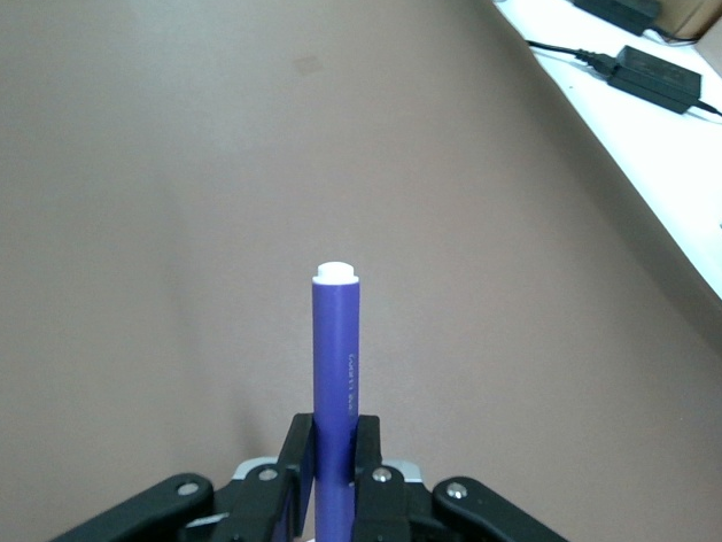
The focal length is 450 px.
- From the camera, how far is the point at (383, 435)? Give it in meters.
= 0.330
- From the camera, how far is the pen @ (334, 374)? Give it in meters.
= 0.147
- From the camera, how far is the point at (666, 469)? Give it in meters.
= 0.350
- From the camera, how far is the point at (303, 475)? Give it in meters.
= 0.134
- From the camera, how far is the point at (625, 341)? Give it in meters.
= 0.391
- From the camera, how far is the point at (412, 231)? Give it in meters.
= 0.405
